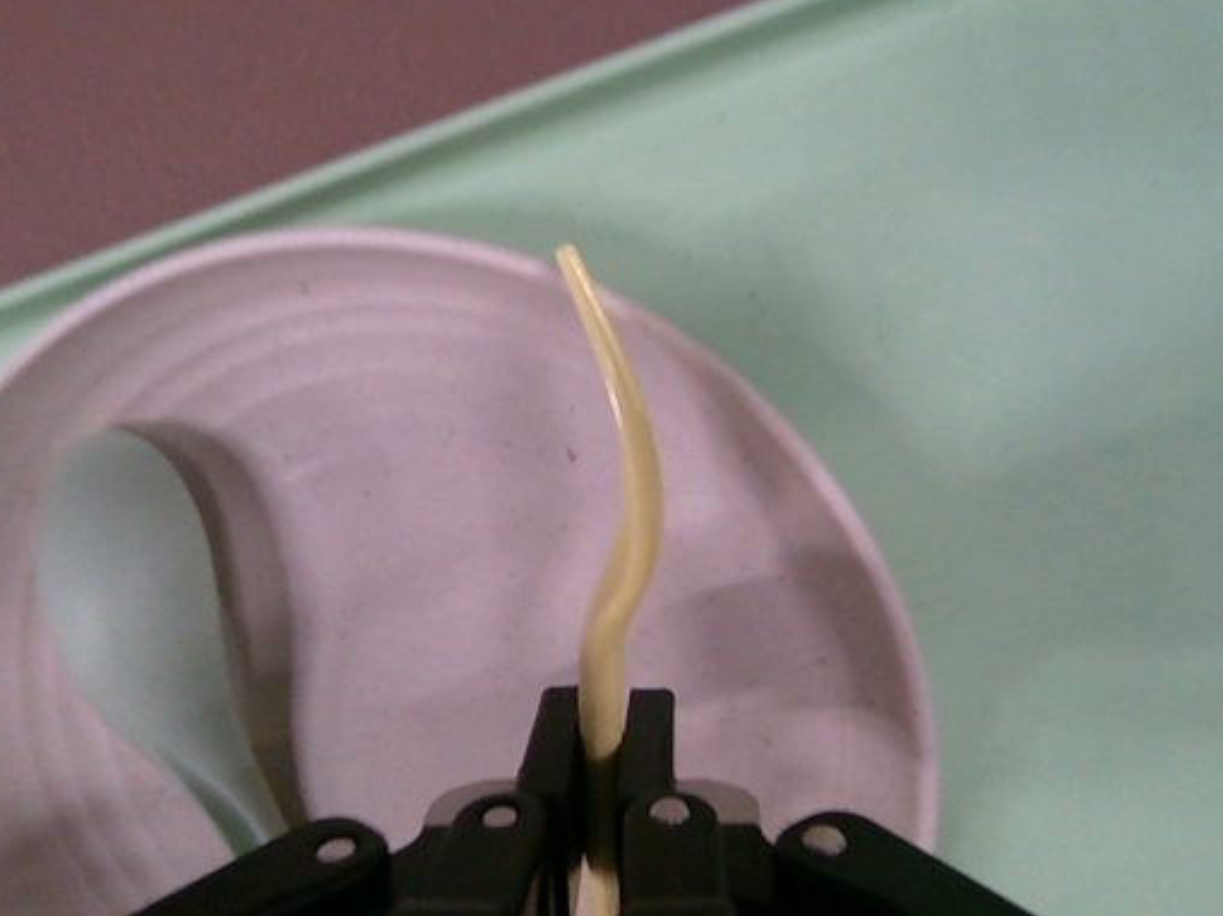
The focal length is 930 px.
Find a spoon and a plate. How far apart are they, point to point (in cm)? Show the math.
Spoon: at (126, 568), depth: about 17.2 cm
Plate: at (378, 407), depth: about 18.1 cm
Offset in the image plane: about 5.4 cm
Depth offset = 18.1 - 17.2 = 0.9 cm
Straight-line distance = sqrt(offset in the image plane^2 + depth offset^2) = sqrt(5.4^2 + 0.9^2) = 5.5 cm
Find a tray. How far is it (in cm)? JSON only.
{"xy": [1043, 200], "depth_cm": 16.6}
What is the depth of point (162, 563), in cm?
17.4
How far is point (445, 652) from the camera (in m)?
0.188
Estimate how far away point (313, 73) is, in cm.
17.7
